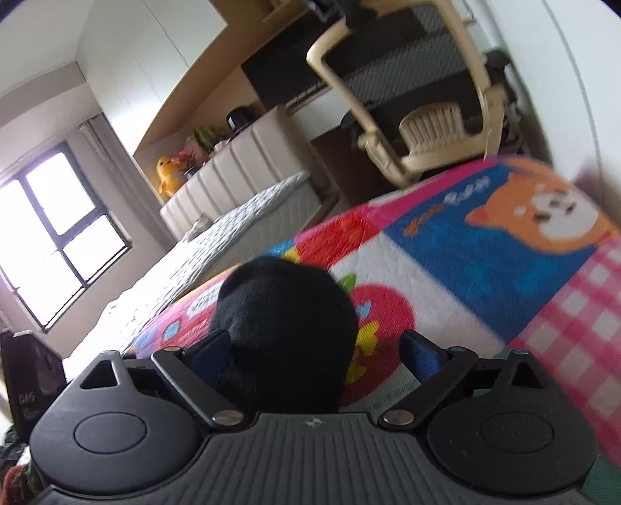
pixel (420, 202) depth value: 30.8 centimeters
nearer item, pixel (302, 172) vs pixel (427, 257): Pixel (427, 257)
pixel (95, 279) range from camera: 230.4 centimeters
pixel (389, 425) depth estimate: 5.4 centimeters
